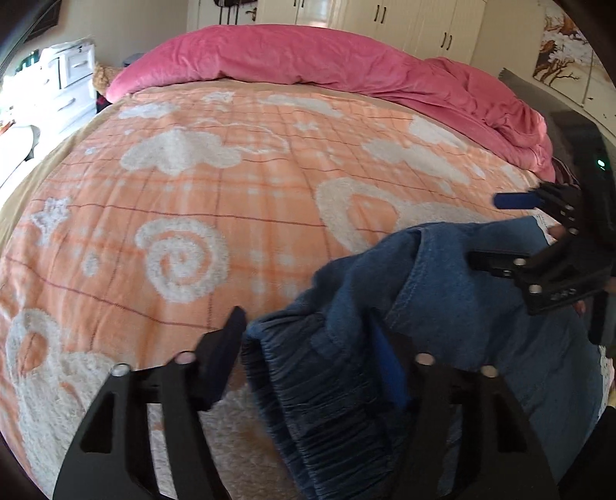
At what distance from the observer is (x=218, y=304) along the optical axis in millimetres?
124

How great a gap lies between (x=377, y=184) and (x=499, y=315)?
0.17 m

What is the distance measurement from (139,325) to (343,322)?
0.11 m

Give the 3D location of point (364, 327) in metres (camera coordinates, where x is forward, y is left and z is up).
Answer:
(0.097, -0.025, -0.032)

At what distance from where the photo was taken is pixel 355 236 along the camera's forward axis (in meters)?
0.17

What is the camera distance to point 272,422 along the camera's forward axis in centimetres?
7.9

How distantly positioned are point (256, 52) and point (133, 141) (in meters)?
0.44

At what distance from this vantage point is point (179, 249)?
0.14m

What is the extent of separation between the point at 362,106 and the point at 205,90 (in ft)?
1.06

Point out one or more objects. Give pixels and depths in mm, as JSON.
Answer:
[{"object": "pink duvet", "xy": [308, 57], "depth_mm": 463}, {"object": "gathered elastic waistband", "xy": [308, 384], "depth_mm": 83}, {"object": "orange blanket", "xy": [230, 200], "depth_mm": 173}]

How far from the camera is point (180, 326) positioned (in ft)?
0.36

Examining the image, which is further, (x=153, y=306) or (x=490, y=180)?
(x=490, y=180)

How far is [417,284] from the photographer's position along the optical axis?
11.9 cm

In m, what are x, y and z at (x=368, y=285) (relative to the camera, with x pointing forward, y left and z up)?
(0.110, -0.030, -0.016)

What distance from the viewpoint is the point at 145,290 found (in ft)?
0.39

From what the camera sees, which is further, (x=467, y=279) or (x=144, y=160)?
(x=144, y=160)

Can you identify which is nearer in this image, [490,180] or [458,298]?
[458,298]

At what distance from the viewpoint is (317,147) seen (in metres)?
0.25
